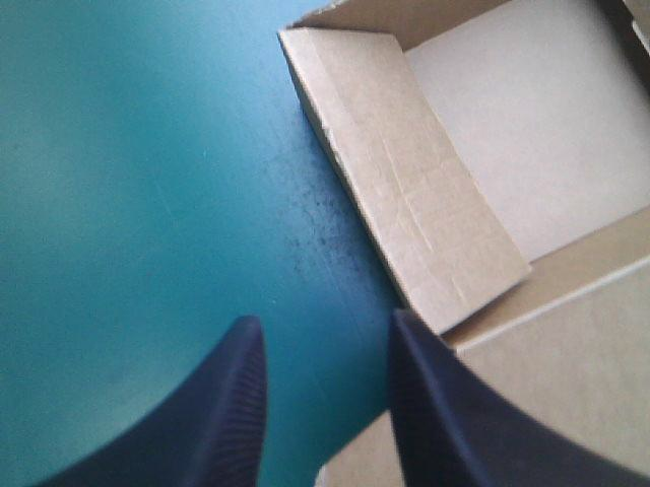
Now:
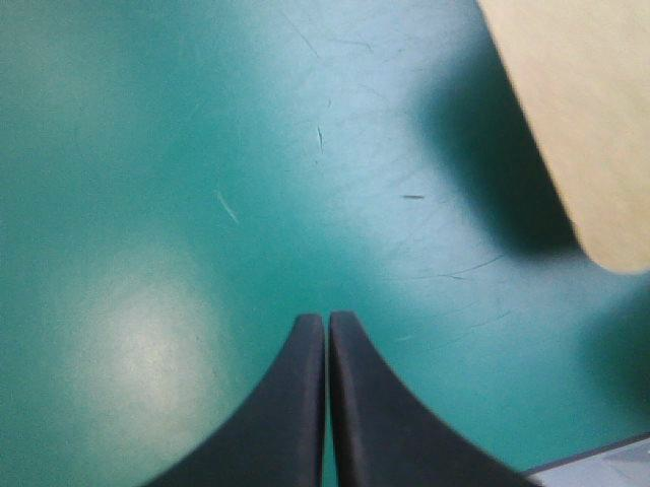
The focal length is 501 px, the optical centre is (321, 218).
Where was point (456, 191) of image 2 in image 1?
out of view
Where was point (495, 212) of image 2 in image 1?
out of view
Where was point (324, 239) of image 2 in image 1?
out of view
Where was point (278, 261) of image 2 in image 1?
out of view
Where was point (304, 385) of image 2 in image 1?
on the gripper
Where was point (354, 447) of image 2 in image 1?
on the gripper
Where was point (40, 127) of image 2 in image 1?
out of view
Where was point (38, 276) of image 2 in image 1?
out of view
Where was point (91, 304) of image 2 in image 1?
out of view
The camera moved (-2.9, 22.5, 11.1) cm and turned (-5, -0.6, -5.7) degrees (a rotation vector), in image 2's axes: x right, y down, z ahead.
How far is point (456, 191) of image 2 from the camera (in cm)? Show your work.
In image 1: out of view, so can't triangulate
Depth by eye: about 23.0 cm
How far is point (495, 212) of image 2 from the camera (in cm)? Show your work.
In image 1: out of view, so can't triangulate
Depth by eye: about 22.8 cm
